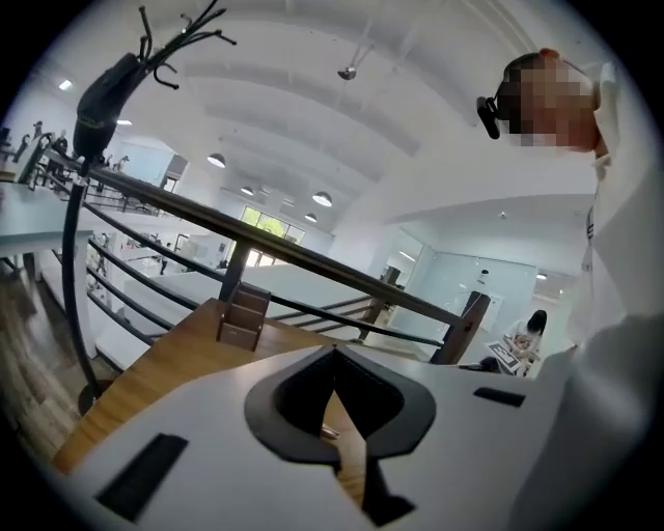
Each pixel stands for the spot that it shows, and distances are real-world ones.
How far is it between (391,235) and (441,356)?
2.93 m

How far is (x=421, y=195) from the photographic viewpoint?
6.864 feet

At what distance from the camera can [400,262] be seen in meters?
4.08

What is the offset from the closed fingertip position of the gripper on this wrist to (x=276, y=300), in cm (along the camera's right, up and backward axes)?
(-24.2, -7.8, -51.6)

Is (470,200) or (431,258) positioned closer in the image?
(470,200)

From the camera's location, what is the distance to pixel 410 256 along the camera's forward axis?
13.254ft

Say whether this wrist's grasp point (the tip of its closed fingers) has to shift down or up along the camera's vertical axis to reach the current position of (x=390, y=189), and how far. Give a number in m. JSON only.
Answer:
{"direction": "up", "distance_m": 1.824}

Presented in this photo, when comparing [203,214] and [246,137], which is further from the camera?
[246,137]

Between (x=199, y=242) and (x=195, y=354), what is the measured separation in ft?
26.73

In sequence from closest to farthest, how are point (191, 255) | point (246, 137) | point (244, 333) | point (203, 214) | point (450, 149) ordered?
point (244, 333) → point (203, 214) → point (450, 149) → point (246, 137) → point (191, 255)

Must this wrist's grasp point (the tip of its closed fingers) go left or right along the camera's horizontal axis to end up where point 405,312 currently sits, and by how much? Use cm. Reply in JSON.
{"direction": "right", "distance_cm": 186.5}

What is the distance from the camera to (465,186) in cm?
136.5

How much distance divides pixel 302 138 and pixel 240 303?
4597 millimetres

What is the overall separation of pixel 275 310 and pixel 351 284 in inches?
69.69

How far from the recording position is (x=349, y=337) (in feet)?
8.03

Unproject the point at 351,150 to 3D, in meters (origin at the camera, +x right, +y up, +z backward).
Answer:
(0.447, 2.869, -3.268)

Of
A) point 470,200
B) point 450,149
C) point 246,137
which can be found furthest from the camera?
point 246,137

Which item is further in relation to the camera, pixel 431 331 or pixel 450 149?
pixel 431 331

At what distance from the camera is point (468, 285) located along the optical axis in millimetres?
2626

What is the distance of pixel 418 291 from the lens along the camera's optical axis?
3774 mm

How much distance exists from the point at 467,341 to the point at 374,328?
100.5 centimetres

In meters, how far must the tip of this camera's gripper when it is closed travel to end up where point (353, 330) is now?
2.57

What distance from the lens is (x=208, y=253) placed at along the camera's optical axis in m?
6.09

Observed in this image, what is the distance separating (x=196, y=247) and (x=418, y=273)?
340.51 inches

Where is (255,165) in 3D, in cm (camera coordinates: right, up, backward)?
(-286.7, 386.6, -488.3)

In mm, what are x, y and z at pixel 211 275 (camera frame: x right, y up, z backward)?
(-488, -26, -538)

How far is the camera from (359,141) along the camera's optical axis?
2.91 m
